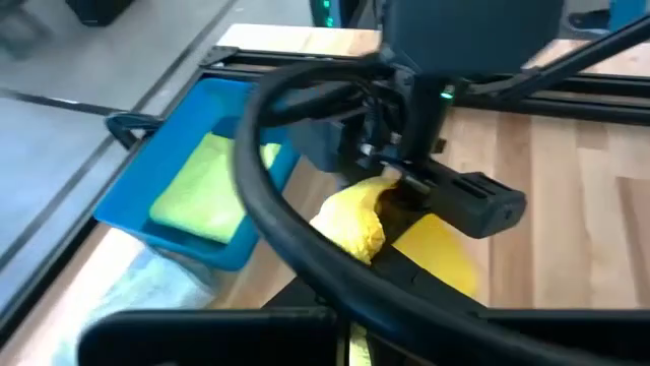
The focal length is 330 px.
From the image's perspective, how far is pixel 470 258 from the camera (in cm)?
34.7

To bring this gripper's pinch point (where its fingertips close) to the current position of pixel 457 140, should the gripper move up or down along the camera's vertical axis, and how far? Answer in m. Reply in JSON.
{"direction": "up", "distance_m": 0.080}

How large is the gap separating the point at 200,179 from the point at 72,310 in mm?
212

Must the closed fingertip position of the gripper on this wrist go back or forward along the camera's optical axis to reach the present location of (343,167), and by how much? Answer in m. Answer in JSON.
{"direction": "forward", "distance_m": 0.075}

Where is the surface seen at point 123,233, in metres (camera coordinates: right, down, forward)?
(-0.274, 0.063, 0.438)

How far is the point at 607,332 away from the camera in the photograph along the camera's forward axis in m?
0.04

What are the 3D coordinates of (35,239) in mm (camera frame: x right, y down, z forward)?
(-1450, 265, 1614)

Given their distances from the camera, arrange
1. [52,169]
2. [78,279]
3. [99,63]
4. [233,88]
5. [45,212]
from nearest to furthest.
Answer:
[78,279] < [233,88] < [45,212] < [52,169] < [99,63]

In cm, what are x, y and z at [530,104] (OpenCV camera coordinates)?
(27.6, -11.1, 44.2)

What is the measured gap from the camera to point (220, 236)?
0.39 metres

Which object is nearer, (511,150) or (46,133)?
(511,150)

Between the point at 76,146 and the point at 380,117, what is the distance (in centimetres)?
238.1

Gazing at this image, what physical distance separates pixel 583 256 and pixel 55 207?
7.179 feet

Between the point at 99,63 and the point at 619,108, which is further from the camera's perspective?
the point at 99,63

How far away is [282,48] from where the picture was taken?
628mm

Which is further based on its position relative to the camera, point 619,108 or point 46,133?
point 46,133

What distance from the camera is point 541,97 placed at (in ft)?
1.46

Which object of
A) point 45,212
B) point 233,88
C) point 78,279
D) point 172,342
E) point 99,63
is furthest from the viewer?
point 99,63

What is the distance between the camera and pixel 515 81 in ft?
1.38

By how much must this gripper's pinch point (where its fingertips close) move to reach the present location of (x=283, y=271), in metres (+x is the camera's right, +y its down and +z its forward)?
(-0.059, 0.079, 0.264)

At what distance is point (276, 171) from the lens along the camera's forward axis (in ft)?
1.32

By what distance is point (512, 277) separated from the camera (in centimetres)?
33.3

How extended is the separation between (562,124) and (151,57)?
8.897ft

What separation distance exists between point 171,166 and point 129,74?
236.2 cm

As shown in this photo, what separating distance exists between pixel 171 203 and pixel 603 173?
533 millimetres

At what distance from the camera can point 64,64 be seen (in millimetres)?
2548

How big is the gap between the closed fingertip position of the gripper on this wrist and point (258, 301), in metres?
0.28
